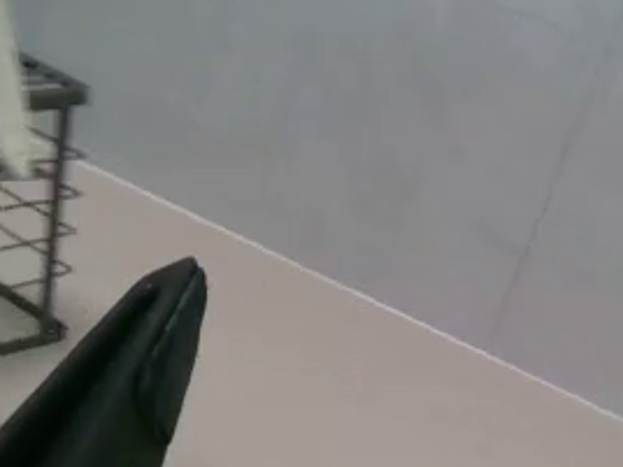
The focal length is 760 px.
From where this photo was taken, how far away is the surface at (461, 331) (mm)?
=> About 1000 millimeters.
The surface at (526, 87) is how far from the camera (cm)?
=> Somewhere near 91.4 centimeters.
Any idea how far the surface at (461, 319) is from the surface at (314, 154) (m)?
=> They're about 0.302 meters apart.
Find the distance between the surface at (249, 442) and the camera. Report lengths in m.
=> 0.593 meters.
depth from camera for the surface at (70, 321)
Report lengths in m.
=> That's 0.692 meters.
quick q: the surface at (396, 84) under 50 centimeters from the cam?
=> no
